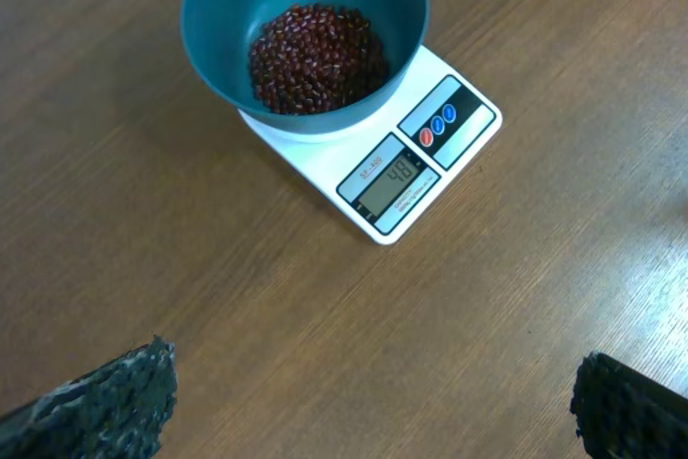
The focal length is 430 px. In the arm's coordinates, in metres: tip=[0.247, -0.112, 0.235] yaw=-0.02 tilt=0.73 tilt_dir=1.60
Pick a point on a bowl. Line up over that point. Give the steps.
Bowl: at (228, 4)
Going straight down, the gripper lands at: (392, 351)
Error right in the picture ≈ -0.126 m
Error up in the picture ≈ 0.255 m
Picture right, in the arm's axes = (cos(yaw), sin(yaw)) = (cos(-0.02), sin(-0.02)) = (1.000, -0.020)
Picture up, in the arm's axes = (-sin(yaw), cos(yaw)) = (0.020, 1.000)
Move = error right × picture right + error up × picture up = -0.126 × (1.000, -0.020) + 0.255 × (0.020, 1.000) = (-0.121, 0.258) m
New position = tip + move = (0.247, -0.112) + (-0.121, 0.258) = (0.126, 0.146) m
Distance to move = √((-0.121)² + 0.258²) = 0.285 m
Lined up already (within 0.02 m)? 0.285 ≥ 0.02, so no
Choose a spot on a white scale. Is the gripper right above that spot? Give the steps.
White scale: at (383, 164)
Going straight down, the gripper lands at: (392, 351)
Error right in the picture ≈ -0.008 m
Error up in the picture ≈ 0.145 m
Picture right, in the arm's axes = (cos(yaw), sin(yaw)) = (cos(-0.02), sin(-0.02)) = (1.000, -0.020)
Picture up, in the arm's axes = (-sin(yaw), cos(yaw)) = (0.020, 1.000)
Move = error right × picture right + error up × picture up = -0.008 × (1.000, -0.020) + 0.145 × (0.020, 1.000) = (-0.005, 0.145) m
New position = tip + move = (0.247, -0.112) + (-0.005, 0.145) = (0.242, 0.033) m
Distance to move = √((-0.005)² + 0.145²) = 0.145 m
Lined up (within 0.02 m)? 0.145 ≥ 0.02, so no
